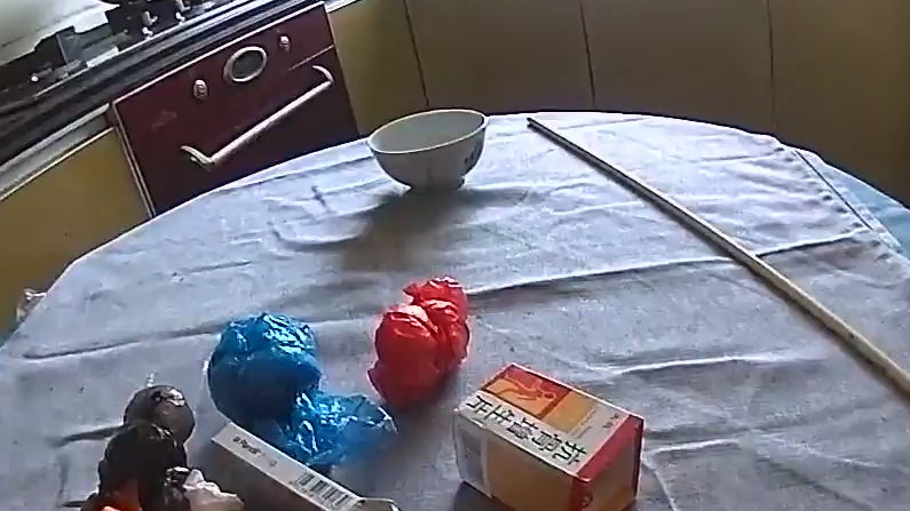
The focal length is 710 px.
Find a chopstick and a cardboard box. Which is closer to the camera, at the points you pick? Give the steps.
Chopstick: pixel (773, 277), depth ≈ 43.1 cm
Cardboard box: pixel (544, 447), depth ≈ 30.8 cm
Depths: 30.8 < 43.1
Answer: cardboard box
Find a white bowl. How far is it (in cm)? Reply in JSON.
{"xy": [443, 153], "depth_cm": 62.6}
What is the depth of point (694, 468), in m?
0.330
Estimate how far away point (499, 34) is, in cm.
152.3
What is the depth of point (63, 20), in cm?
137.3
